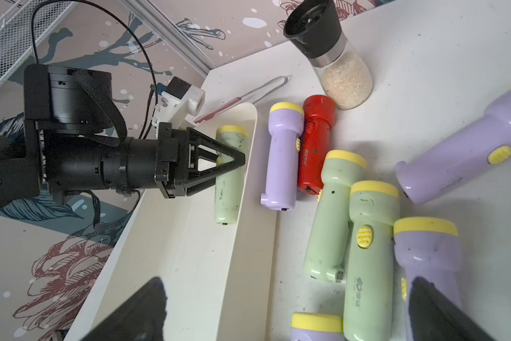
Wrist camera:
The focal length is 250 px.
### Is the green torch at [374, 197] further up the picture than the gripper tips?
Yes.

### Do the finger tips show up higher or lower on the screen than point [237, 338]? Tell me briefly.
The finger tips are higher in the image.

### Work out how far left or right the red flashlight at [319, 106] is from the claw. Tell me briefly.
About 40 millimetres to the right, I think.

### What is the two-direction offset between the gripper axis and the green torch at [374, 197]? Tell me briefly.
Go 76 millimetres to the right and 44 millimetres down.

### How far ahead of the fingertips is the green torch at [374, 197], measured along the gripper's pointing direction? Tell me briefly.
116 millimetres more.

